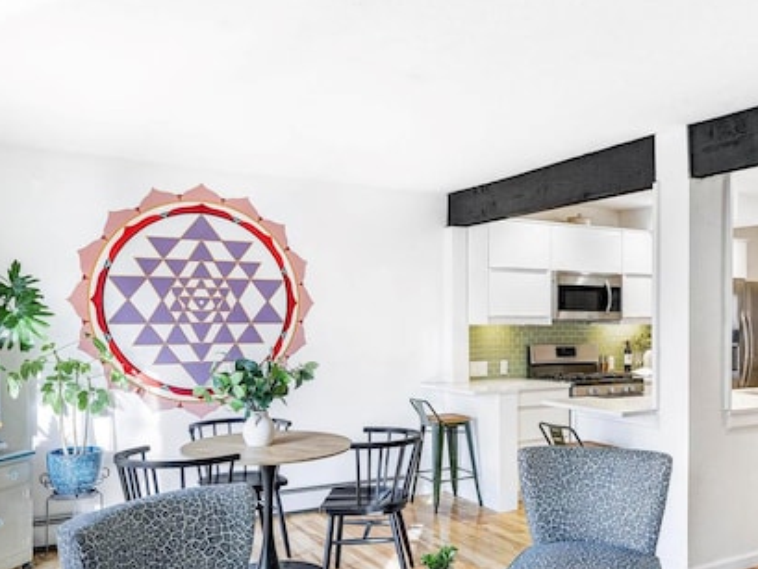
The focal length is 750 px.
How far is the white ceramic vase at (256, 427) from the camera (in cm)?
396.7
